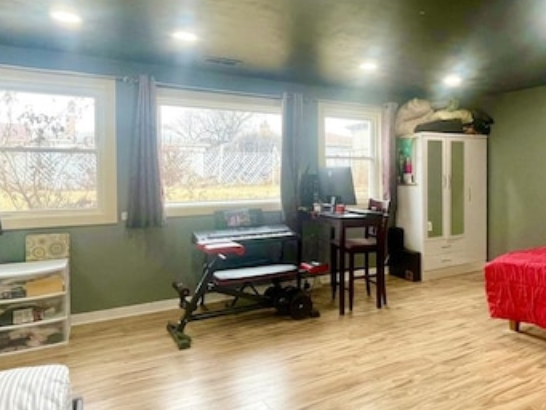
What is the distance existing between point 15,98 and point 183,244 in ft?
6.34

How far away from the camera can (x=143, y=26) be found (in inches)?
124

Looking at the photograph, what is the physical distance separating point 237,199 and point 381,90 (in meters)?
2.36

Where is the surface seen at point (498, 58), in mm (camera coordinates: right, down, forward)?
(2145, -1392, 3557)

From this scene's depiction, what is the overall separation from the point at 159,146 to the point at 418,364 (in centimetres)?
303

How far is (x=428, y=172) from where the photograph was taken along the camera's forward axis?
16.3 feet

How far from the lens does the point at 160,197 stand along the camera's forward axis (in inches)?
166

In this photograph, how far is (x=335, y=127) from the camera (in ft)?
16.9

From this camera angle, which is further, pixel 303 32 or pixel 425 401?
pixel 303 32

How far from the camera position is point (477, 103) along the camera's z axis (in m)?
5.48

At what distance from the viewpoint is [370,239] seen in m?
4.78

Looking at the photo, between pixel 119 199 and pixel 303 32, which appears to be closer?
pixel 303 32

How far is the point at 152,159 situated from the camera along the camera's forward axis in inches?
164

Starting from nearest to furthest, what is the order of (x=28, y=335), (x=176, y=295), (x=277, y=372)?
(x=277, y=372), (x=28, y=335), (x=176, y=295)

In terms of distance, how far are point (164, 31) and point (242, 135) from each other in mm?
1611

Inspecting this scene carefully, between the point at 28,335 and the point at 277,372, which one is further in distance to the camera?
the point at 28,335

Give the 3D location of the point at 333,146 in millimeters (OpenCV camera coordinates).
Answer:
(806, -754, 5141)

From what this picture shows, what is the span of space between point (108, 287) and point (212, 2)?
2803 millimetres

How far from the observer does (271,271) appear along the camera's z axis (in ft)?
12.8

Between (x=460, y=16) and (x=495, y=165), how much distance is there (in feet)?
11.0

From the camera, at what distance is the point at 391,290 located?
15.5ft

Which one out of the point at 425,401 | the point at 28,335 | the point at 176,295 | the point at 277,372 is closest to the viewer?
the point at 425,401

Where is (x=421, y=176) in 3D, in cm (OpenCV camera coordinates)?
(188, -36, 492)
